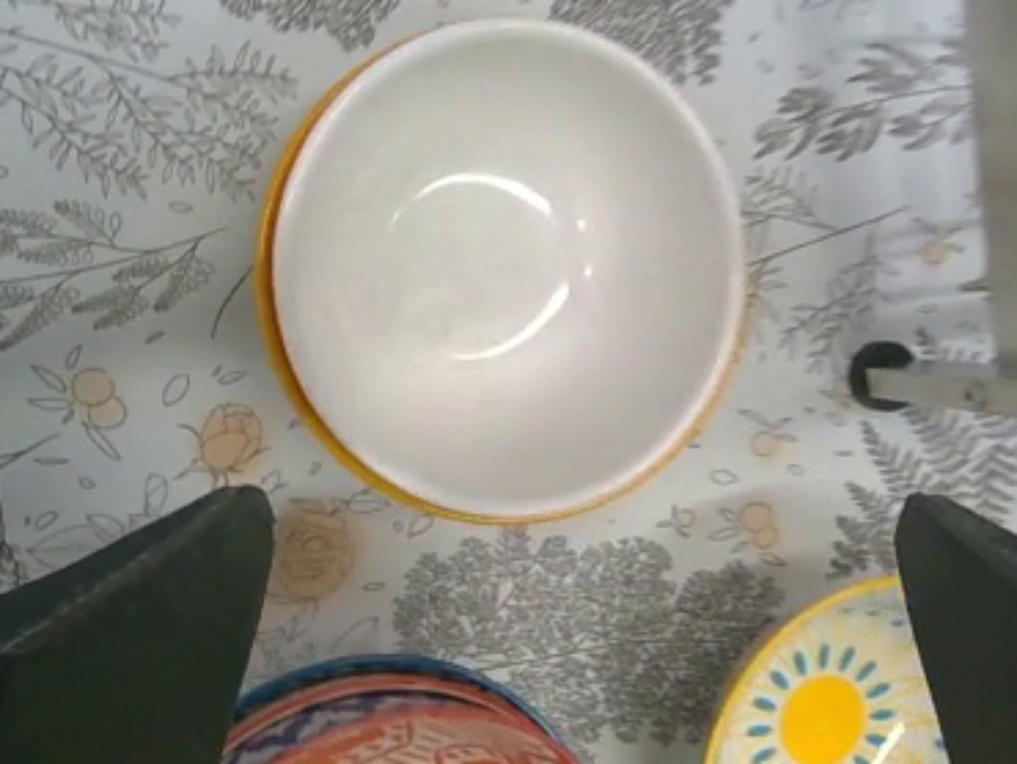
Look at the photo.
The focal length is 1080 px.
How wide does the hand have to open to take the white bowl at <512, 289>, in centimeters? Roughly is fine.
12

Give the depth of the white bowl at <512, 289> relative to the camera. Answer in centimeters. Roughly is fine.
30

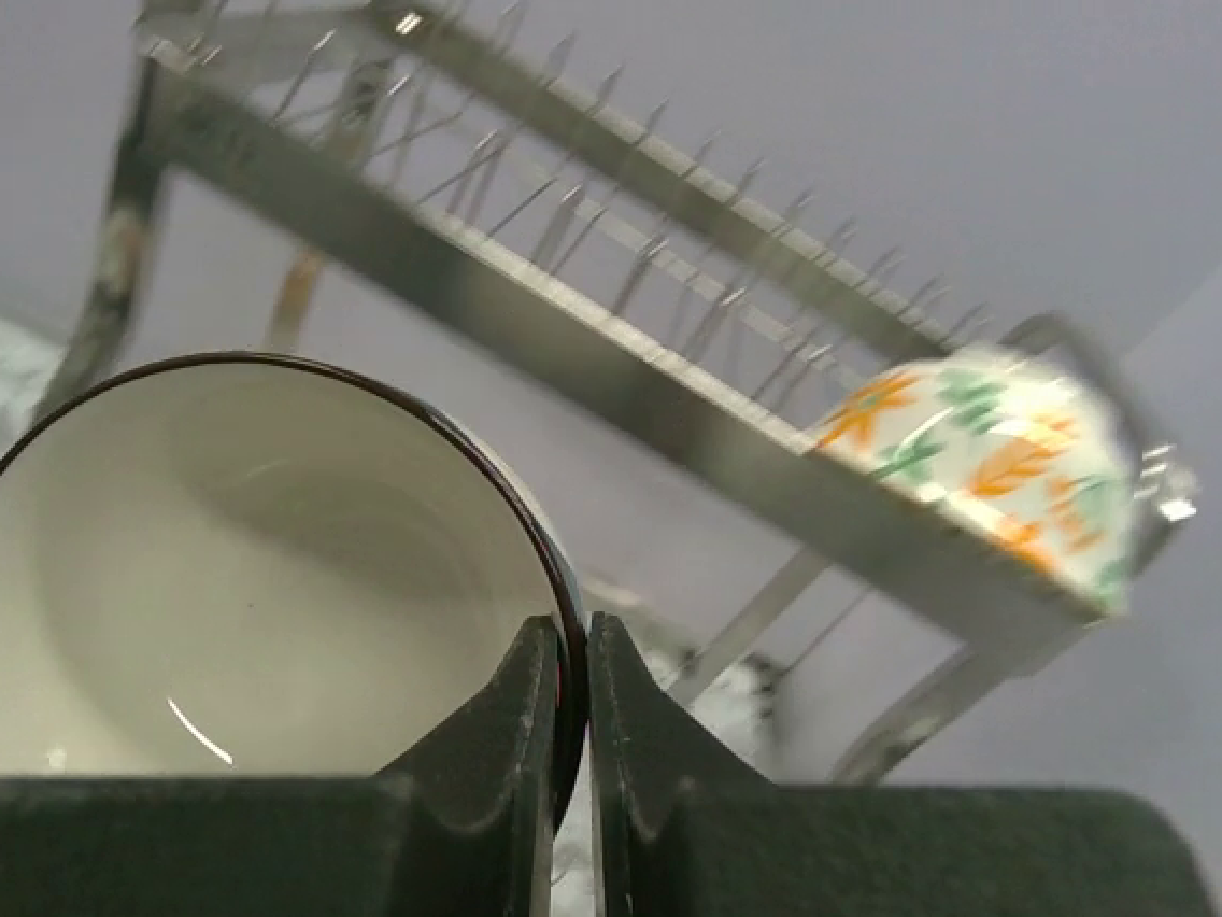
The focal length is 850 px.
How wide does the hand have to open to take the floral bowl at <986, 435>, in centimeters? Roughly is fine.
8

Give the depth of the white bowl at <246, 565> relative to the camera. Answer in centimeters. Roughly is fine.
17

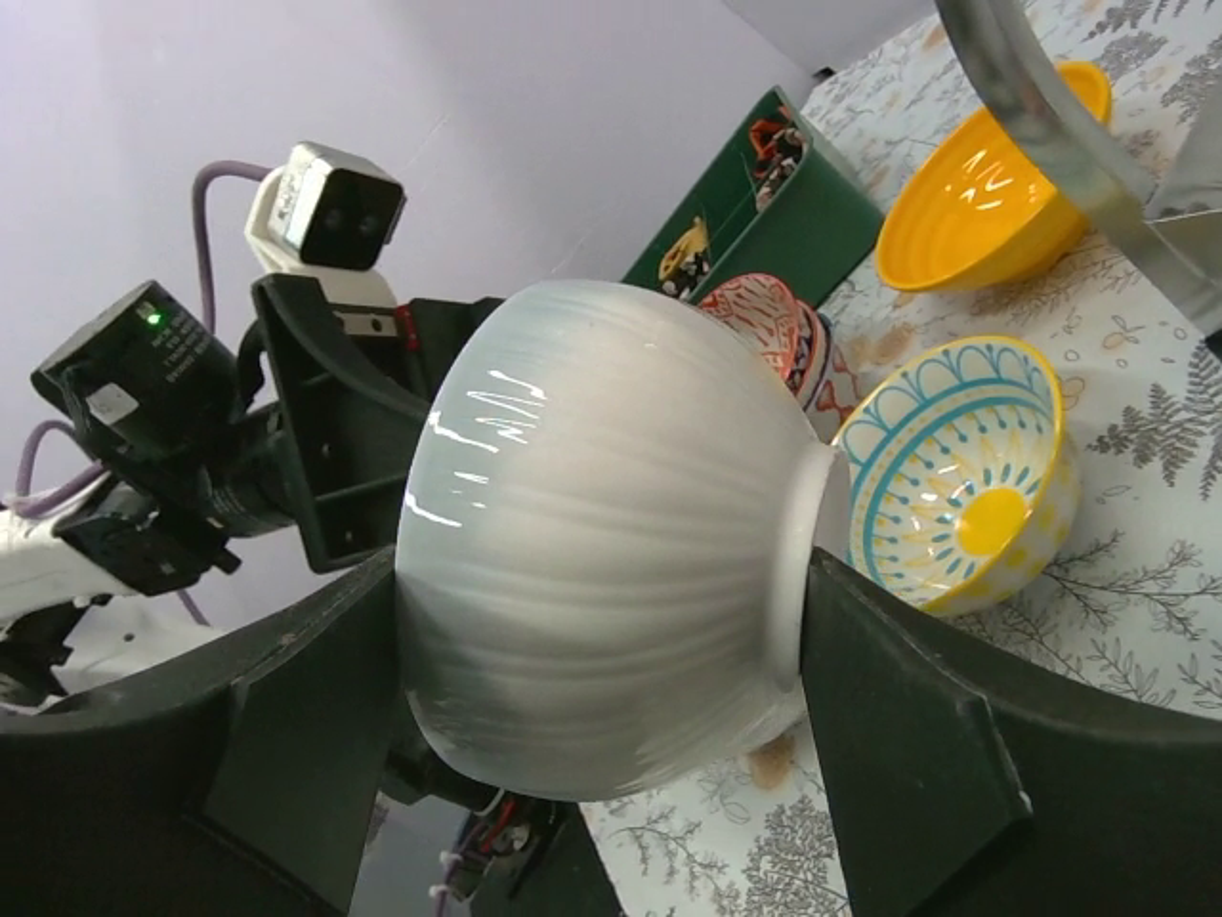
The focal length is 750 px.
Give the depth of the blue-and-yellow bowl at <961, 449> relative to the camera. Answer in centimeters. Roughly is fine.
33

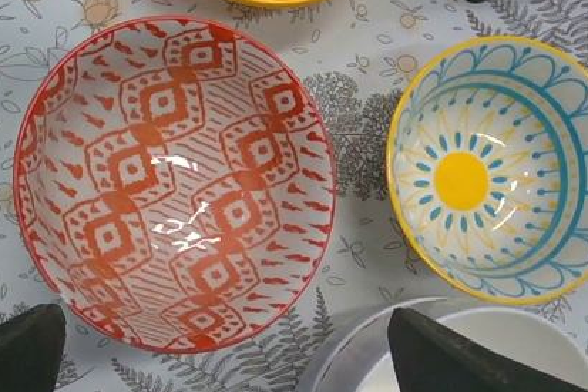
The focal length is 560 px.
Give the depth of the blue-and-yellow bowl at <508, 154> relative to the camera. Answer in centimeters. Roughly is fine.
30

